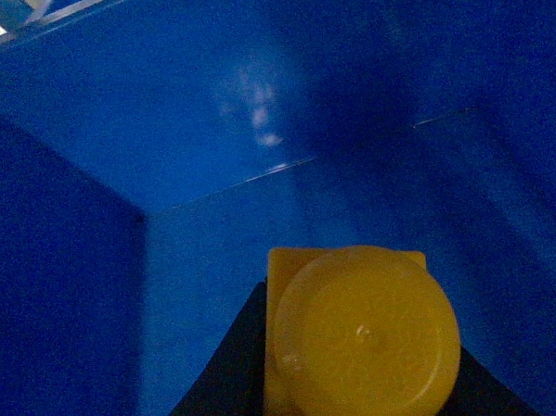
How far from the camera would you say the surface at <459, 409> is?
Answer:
~0.059 m
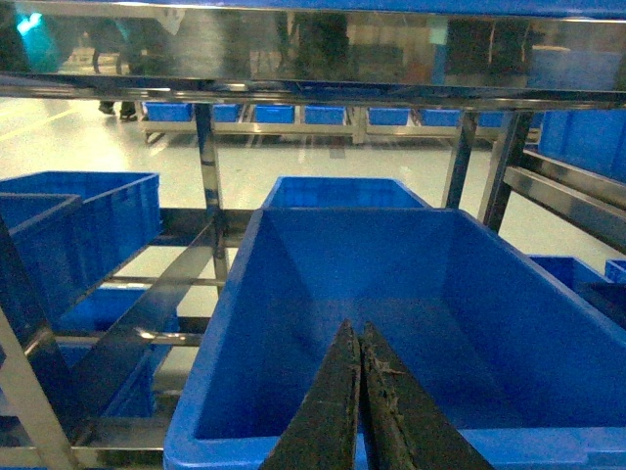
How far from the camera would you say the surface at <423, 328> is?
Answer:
~0.624 m
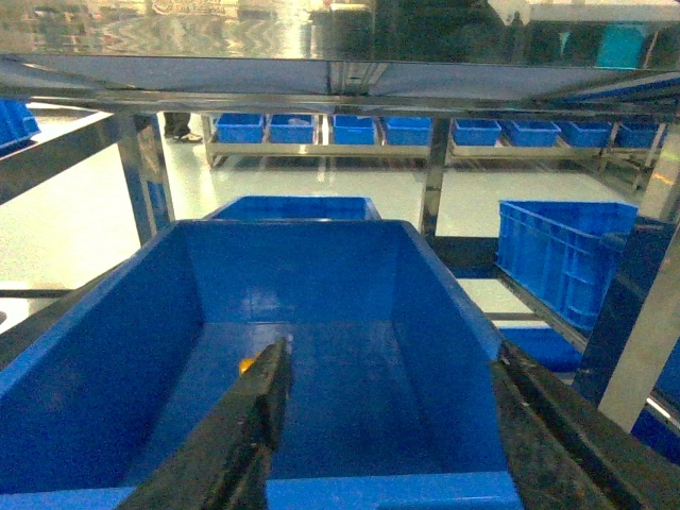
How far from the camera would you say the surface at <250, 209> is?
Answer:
~1.033 m
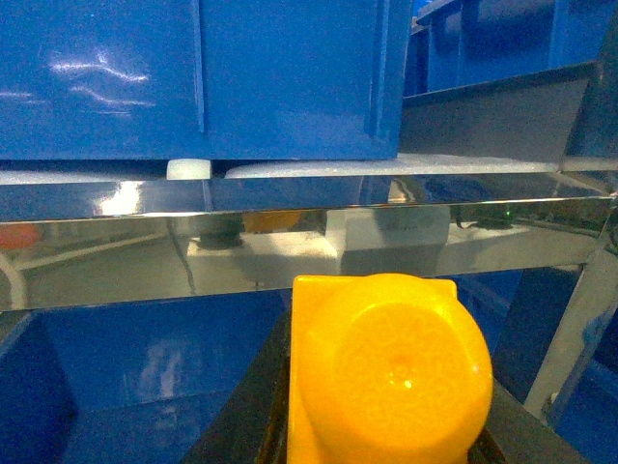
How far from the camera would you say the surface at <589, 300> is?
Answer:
~0.212 m
